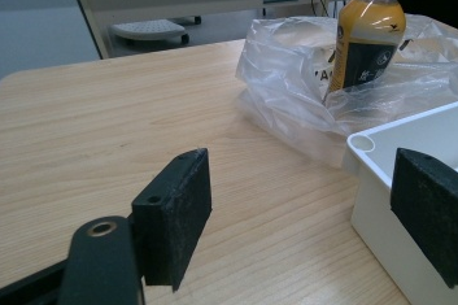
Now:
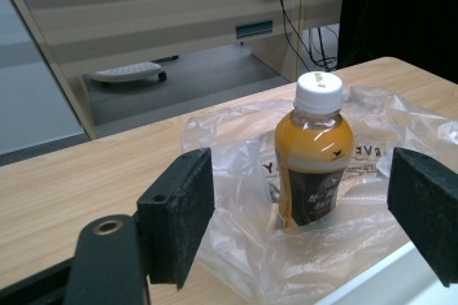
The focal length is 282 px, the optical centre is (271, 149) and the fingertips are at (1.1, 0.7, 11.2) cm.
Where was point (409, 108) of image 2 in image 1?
[444, 34]
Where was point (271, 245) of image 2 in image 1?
[331, 99]
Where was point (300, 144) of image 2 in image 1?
[364, 16]
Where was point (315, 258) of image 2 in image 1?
[369, 103]
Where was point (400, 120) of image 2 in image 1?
[433, 47]
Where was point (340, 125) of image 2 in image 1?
[398, 4]
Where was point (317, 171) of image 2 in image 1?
[374, 42]
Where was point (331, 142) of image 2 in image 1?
[390, 15]
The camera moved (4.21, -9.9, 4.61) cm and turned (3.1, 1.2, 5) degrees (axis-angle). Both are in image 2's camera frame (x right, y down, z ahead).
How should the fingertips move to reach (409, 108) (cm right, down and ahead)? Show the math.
In image 1: (444, 34)
Lens distortion: small
With the camera's turn undone = (444, 34) rotated by (-3.1, -1.2, -5) degrees = (423, 39)
Disparity in y = 39 - 108 = -69 px
Pixels from centre = 39 - 149 = -110 px
Depth = (focal length * move down - pixels from centre * move ahead) / disparity = (282 * (-9.9) - (-110) * 4.61) / (-69) = (-2791.8 - (-507.1)) / (-69) = -2284.7 / (-69) = 33.1 cm
Right of the camera ~ 16.3 cm
Down from the camera ~ -4.9 cm
Offset = (right, down, depth) - fingertips = (16.3, -4.9, 33.1) - (1.1, 0.7, 11.2) = (15.2, -5.6, 21.9) cm
Is that point where the fingertips would close? no
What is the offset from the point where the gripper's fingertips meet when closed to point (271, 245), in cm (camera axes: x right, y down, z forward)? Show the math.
In image 1: (331, 99)
Lens distortion: small
With the camera's turn undone = (331, 99) rotated by (-3.1, -1.2, -5) degrees = (321, 110)
Disparity in y = 110 - 245 = -135 px
Pixels from centre = 110 - 149 = -39 px
Depth = (focal length * move down - pixels from centre * move ahead) / disparity = (282 * (-9.9) - (-39) * 4.61) / (-135) = (-2791.8 - (-179.79)) / (-135) = -2612.01 / (-135) = 19.3 cm
Right of the camera = (x - centre x) * depth / focal length = (271 - 271) * 19.3 / 282 = 0.0 cm
Down from the camera = (y - centre y) * depth / focal length = (245 - 149) * 19.3 / 282 = 6.6 cm
Offset = (right, down, depth) - fingertips = (0.0, 6.6, 19.3) - (1.1, 0.7, 11.2) = (-1.1, 5.9, 8.1) cm
Is that point where the fingertips would close? no
